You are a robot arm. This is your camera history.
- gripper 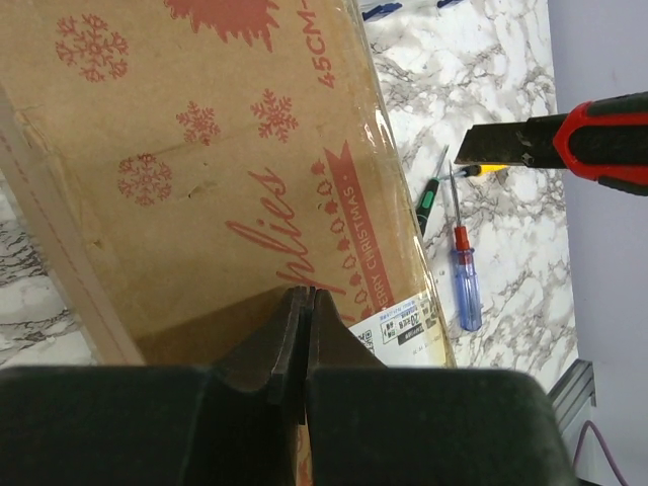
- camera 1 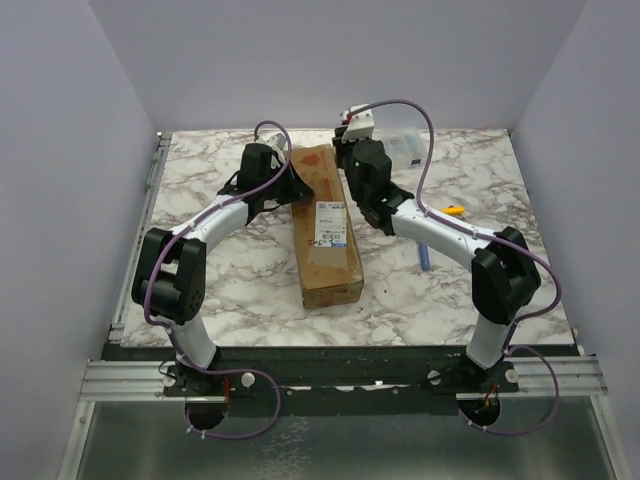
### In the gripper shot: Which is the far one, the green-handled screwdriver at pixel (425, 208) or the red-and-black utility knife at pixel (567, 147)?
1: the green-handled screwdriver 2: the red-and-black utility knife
1

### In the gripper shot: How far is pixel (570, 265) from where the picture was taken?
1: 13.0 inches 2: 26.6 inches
2

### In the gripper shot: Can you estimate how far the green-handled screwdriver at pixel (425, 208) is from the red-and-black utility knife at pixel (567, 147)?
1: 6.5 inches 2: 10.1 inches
2

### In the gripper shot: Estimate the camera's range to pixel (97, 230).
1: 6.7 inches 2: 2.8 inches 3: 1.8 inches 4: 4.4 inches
4

